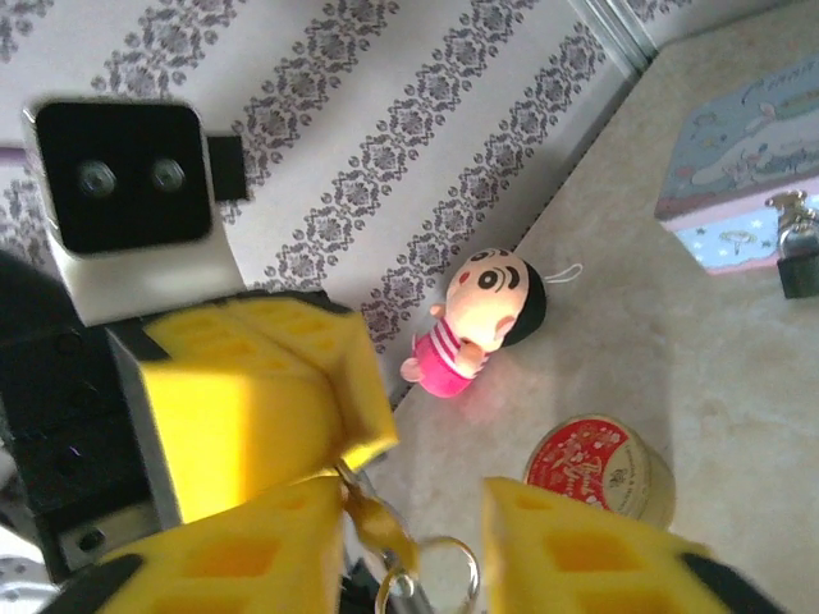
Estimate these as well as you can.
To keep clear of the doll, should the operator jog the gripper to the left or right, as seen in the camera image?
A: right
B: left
B

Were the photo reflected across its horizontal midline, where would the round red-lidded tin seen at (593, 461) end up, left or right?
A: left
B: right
B

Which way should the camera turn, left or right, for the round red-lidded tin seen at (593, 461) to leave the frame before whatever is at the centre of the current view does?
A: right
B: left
B

